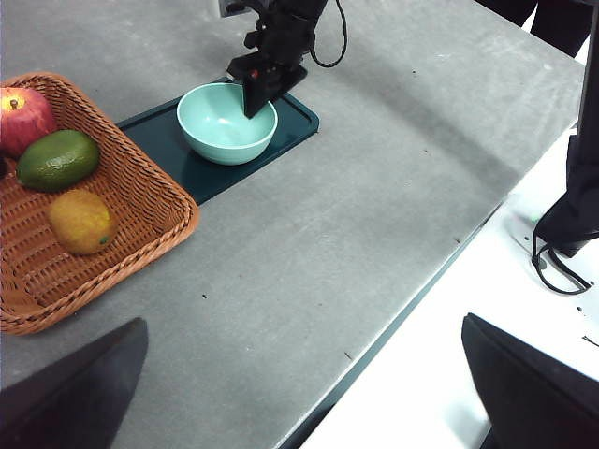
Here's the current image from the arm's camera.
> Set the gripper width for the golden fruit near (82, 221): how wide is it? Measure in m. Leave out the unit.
0.05
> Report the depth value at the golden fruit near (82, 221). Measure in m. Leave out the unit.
0.40
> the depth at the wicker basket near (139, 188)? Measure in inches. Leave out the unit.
18
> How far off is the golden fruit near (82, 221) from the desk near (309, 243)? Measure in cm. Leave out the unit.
24
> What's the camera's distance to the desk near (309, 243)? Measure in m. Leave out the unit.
0.50
